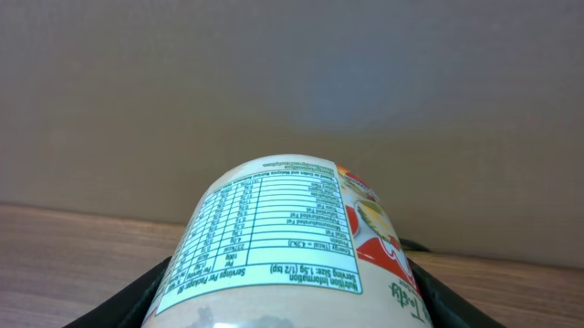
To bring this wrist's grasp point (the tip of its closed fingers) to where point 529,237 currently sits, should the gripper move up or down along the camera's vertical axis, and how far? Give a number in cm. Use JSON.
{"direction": "down", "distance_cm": 2.4}

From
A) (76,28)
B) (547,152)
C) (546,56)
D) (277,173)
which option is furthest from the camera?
(76,28)

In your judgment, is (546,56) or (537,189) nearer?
(546,56)

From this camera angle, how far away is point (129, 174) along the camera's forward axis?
29.8cm

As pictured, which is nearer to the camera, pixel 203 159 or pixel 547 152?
pixel 547 152

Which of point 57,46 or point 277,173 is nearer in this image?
point 277,173

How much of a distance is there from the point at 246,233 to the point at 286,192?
16mm

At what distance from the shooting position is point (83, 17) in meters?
0.207

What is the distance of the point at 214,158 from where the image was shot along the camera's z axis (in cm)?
26.0

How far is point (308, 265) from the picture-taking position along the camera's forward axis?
6.1 cm

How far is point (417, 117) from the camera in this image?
0.197 m

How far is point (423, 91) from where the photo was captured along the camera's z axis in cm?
18.6

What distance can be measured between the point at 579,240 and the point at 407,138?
16.1cm

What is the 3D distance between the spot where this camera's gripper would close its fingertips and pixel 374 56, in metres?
0.142

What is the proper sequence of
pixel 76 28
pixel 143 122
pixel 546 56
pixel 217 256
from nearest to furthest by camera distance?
pixel 217 256
pixel 546 56
pixel 76 28
pixel 143 122

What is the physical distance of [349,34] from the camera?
0.176 metres

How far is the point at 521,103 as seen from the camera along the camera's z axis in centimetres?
17.7

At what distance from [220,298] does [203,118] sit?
0.650ft

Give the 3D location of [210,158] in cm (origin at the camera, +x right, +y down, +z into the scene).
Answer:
(-6.9, -0.4, 26.1)

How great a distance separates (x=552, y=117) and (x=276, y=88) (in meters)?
0.173

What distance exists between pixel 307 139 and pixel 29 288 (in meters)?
0.297

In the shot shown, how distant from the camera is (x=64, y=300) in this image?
10.37 inches

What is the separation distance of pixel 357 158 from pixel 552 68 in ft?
0.406

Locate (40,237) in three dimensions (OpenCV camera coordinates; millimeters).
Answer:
(-282, 84, 332)

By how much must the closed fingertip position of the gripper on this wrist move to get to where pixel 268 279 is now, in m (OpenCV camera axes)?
(-0.004, -0.012, -0.036)

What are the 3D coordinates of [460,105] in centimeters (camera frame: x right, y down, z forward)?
(10.8, -3.7, 18.6)

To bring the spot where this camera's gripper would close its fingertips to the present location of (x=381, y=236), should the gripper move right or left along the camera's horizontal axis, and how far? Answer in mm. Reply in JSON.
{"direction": "right", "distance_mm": 24}
